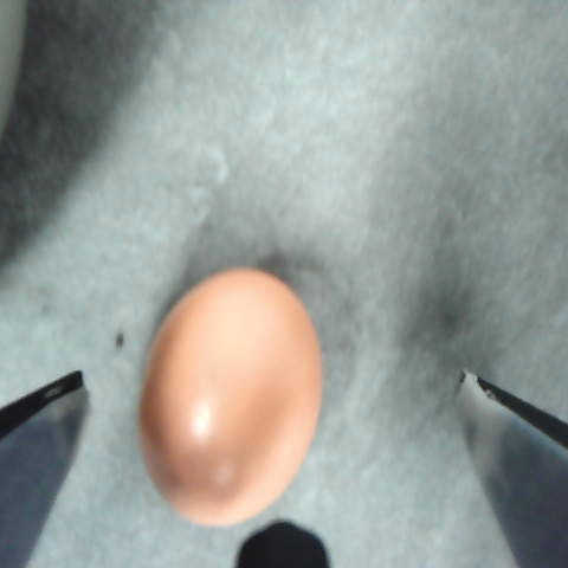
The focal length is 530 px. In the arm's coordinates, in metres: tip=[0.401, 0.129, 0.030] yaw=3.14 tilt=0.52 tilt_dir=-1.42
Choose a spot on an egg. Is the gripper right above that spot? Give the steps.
Egg: pixel (230, 407)
Going straight down, the gripper lands at: (273, 385)
Offset right in the picture ≈ -0.008 m
Offset up in the picture ≈ -0.005 m
Picture right, in the arm's axes = (cos(yaw), sin(yaw)) = (cos(3.14), sin(3.14)) = (-1.000, 0.002)
Picture up, in the arm's axes = (-sin(yaw), cos(yaw)) = (-0.002, -1.000)
Move = offset right · picture right + offset up · picture up = -0.008 · (-1.000, 0.002) + (-0.005) · (-0.002, -1.000) = (0.008, 0.005) m
New position = tip + move = (0.401, 0.129) + (0.008, 0.005) = (0.409, 0.134) m
Length of the move = √(0.008² + 0.005²) = 0.009 m
Lined up (within 0.02 m)? 0.009 < 0.02, so yes
